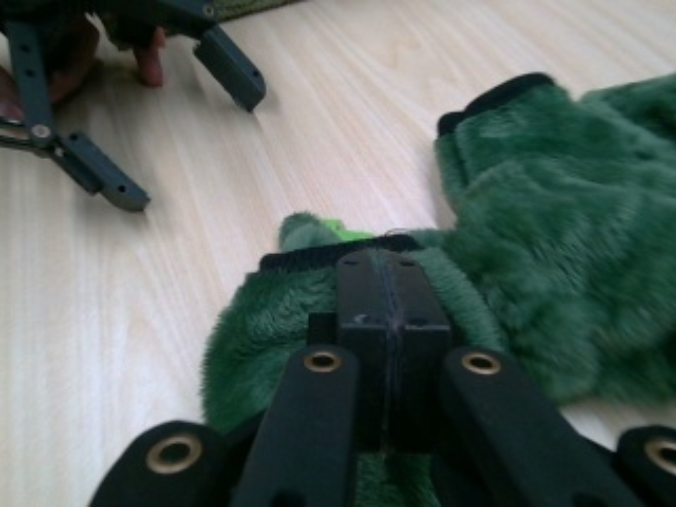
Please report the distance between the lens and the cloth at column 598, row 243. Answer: 13.6 centimeters
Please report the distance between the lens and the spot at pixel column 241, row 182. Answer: 22.2 centimeters
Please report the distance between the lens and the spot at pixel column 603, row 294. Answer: 13.6 centimeters
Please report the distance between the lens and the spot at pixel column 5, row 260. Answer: 20.7 centimeters
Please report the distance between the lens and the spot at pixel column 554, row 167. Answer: 15.9 centimeters
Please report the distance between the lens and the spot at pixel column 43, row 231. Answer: 21.5 centimeters
